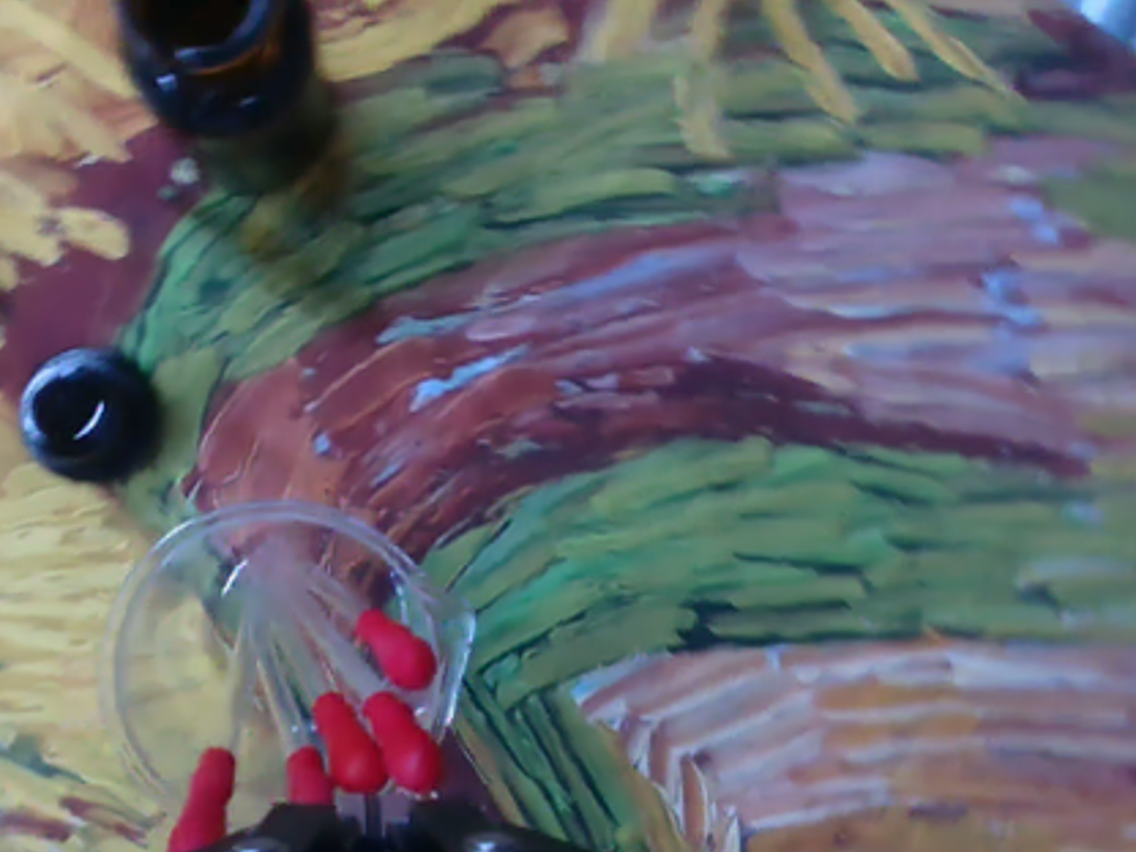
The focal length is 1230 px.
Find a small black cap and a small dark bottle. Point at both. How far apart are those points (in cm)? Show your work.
Small black cap: at (88, 408), depth ≈ 38.9 cm
Small dark bottle: at (219, 50), depth ≈ 30.9 cm
Difference across the image ≈ 10.0 cm
Depth difference = 38.9 − 30.9 = 8.0 cm
Total distance = √(difference across the image² + depth difference²) = √(10.0² + 8.0²) = 12.8 cm
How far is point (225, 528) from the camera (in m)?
0.41
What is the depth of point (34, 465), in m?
0.41
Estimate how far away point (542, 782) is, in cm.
40.7
